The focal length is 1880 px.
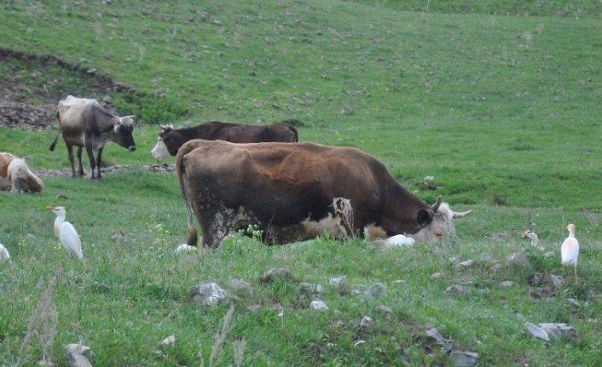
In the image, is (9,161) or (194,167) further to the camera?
(9,161)

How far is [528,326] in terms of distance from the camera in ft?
54.2

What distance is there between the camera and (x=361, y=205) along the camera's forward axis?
82.7ft

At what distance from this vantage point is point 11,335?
41.8 feet

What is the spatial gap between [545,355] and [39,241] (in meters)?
15.6

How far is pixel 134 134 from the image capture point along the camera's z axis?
188ft

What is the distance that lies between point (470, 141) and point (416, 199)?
32.7 m

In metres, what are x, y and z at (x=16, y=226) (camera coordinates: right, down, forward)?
(-5.04, 0.77, 33.34)

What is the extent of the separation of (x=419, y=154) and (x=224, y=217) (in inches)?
1237

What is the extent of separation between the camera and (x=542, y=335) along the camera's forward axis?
16.3 meters

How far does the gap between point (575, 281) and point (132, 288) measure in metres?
5.53

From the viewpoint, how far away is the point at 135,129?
58875mm

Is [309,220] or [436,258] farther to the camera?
[309,220]

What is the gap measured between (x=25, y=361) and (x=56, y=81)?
170 ft

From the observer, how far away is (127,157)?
175ft

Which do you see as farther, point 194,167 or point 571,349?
point 194,167

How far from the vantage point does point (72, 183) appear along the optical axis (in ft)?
148

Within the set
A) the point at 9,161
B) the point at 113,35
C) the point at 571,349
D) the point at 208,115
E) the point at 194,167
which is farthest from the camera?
the point at 113,35

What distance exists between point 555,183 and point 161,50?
28522mm

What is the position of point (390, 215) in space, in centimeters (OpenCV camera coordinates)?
(125, 44, 2616)

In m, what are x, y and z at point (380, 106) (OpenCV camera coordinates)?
(2.95, -2.87, 69.62)

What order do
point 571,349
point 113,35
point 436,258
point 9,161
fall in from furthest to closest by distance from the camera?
point 113,35, point 9,161, point 436,258, point 571,349

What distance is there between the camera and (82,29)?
237ft
